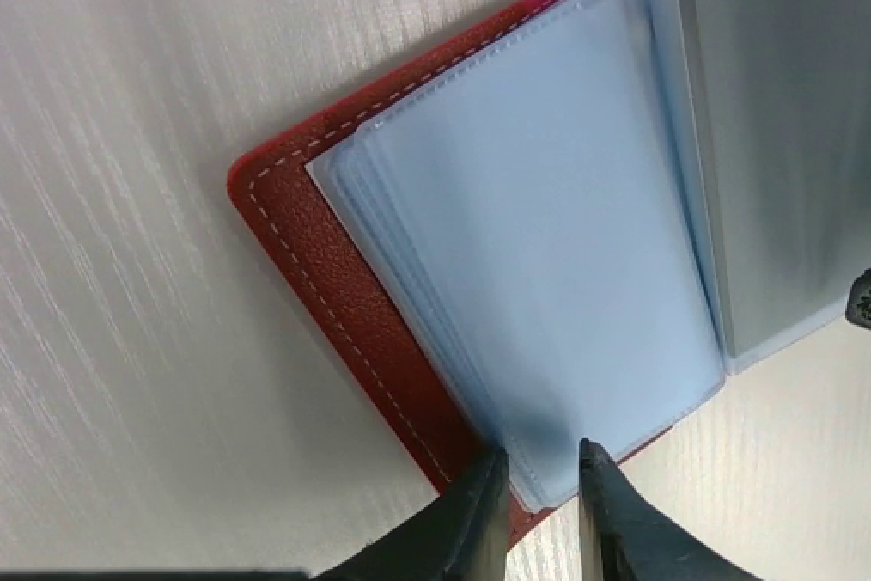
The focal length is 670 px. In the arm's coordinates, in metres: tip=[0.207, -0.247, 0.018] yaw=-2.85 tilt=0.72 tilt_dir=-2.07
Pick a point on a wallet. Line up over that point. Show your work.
Wallet: pixel (621, 191)
Going straight down, the gripper lands at: (536, 457)
Offset right in the picture ~ 0.019 m
Offset up in the picture ~ 0.056 m
Picture right, in the arm's axes = (cos(yaw), sin(yaw)) = (cos(-2.85), sin(-2.85)) = (-0.958, -0.287)
Picture up, in the arm's axes = (-sin(yaw), cos(yaw)) = (0.287, -0.958)
Move = offset right * picture right + offset up * picture up = 0.019 * (-0.958, -0.287) + 0.056 * (0.287, -0.958) = (-0.002, -0.059) m
New position = tip + move = (0.207, -0.247) + (-0.002, -0.059) = (0.205, -0.306) m
Length of the move = sqrt((-0.002)**2 + (-0.059)**2) = 0.059 m
Already lined up (within 0.02 m)? 0.059 >= 0.02, so no
